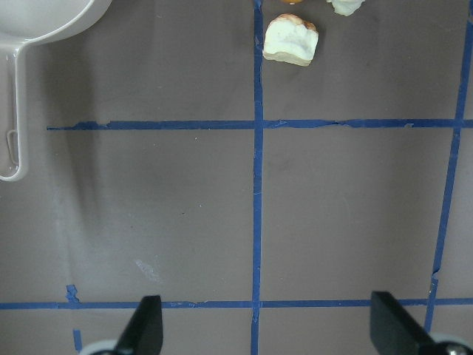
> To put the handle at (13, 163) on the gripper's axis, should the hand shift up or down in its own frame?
up
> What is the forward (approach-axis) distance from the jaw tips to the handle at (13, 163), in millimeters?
216 mm
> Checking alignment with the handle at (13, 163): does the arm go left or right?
left
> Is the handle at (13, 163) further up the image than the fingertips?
yes
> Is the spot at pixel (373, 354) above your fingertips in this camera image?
no
